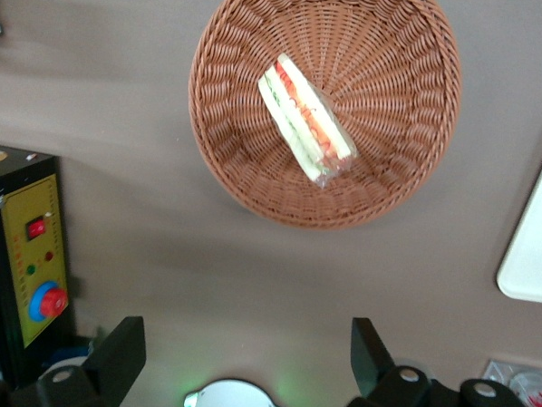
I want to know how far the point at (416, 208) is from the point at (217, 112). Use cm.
~28.7 centimetres
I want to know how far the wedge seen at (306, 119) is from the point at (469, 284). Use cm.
~35.8 centimetres
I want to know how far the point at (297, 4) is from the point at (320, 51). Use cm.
~5.4 centimetres
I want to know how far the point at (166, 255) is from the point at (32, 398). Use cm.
~45.3 centimetres
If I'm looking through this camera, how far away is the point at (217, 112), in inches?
~16.6 inches
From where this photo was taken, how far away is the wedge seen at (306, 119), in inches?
~13.8 inches
